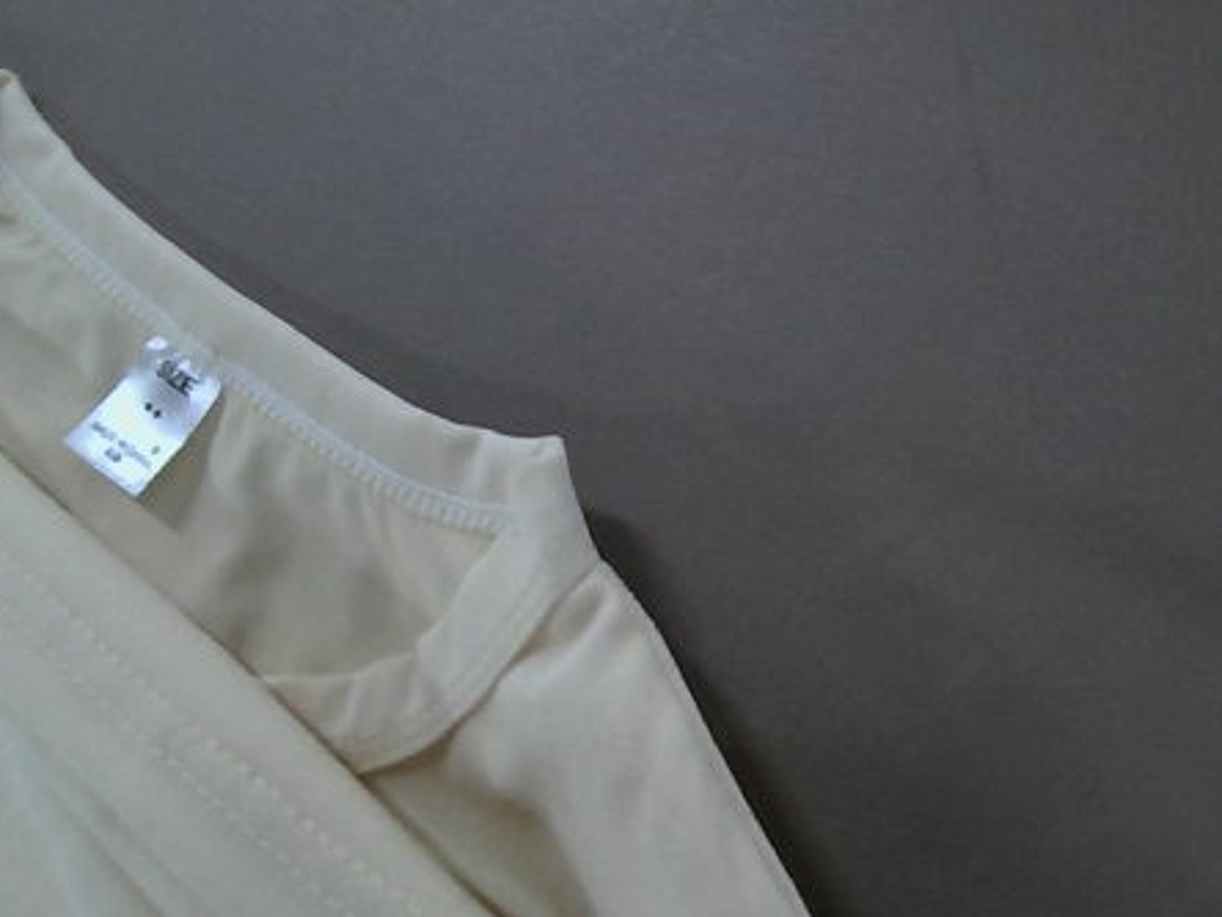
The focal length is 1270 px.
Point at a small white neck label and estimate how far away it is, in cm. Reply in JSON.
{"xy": [161, 400], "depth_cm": 23.0}
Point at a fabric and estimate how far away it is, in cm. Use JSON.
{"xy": [265, 849], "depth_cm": 19.5}
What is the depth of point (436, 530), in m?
0.210
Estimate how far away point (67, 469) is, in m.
0.235
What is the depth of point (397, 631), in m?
0.211
